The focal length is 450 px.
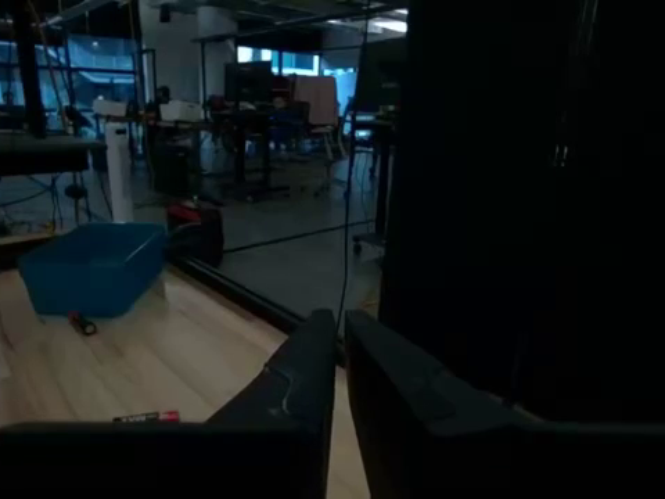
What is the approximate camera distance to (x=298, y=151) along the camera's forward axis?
205.25 inches

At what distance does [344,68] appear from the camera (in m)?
5.060

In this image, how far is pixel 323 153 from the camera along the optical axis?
5.252 m

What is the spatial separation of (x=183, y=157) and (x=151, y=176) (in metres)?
0.403

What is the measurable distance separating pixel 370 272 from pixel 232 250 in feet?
3.347

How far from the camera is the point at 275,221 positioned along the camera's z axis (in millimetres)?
4007

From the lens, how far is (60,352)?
0.426 metres

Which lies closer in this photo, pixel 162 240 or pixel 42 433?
pixel 42 433

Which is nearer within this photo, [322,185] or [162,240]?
[162,240]

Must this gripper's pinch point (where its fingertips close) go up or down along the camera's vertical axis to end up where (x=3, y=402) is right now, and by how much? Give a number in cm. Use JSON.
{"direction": "down", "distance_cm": 10.9}

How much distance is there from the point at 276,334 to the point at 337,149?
15.735 feet

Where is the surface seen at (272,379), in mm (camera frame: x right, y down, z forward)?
(-9, 20, 69)

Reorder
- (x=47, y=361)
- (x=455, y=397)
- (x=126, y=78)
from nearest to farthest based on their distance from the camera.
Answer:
(x=455, y=397)
(x=47, y=361)
(x=126, y=78)

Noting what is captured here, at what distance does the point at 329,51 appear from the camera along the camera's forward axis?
16.116ft

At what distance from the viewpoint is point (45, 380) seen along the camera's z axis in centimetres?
38.1

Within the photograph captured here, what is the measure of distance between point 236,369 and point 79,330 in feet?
0.630

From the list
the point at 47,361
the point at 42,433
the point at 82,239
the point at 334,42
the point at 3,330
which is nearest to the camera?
the point at 42,433

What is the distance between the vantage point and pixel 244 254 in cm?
318.1

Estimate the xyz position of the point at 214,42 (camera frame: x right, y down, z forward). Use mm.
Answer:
(-1254, -2189, 4646)

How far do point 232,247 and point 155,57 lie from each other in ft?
8.429

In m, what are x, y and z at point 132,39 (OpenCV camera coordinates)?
(-1.949, -2.045, 4.204)

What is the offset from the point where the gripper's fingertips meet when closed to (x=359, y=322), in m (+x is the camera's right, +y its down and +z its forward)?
(0.004, -0.004, -0.014)

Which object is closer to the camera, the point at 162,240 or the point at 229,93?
the point at 162,240

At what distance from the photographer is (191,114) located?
15.234ft

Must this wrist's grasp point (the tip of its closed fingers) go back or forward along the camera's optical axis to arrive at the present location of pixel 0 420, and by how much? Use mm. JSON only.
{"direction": "forward", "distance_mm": 220}

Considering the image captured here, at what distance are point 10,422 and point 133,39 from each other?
4755mm

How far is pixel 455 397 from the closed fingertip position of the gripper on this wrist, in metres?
0.047
